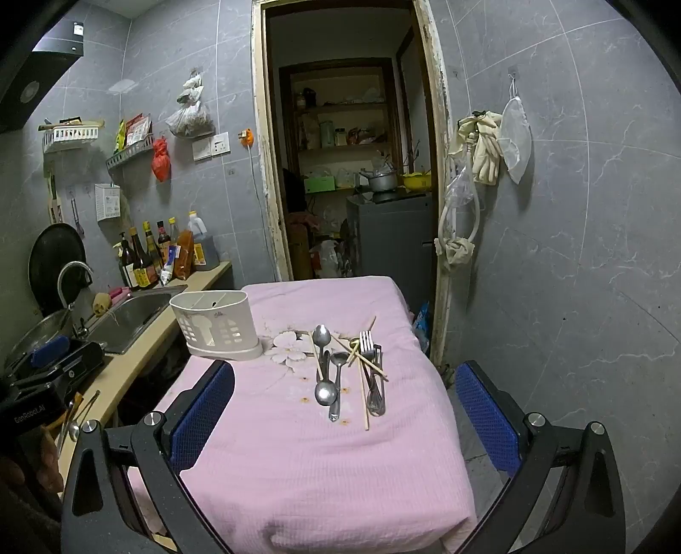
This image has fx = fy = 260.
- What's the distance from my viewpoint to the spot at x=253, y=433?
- Approx. 0.323 m.
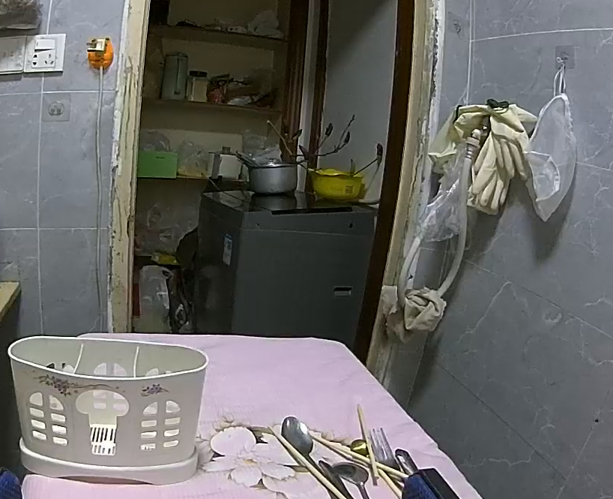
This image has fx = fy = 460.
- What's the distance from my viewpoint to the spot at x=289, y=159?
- Approx. 2.259 m.
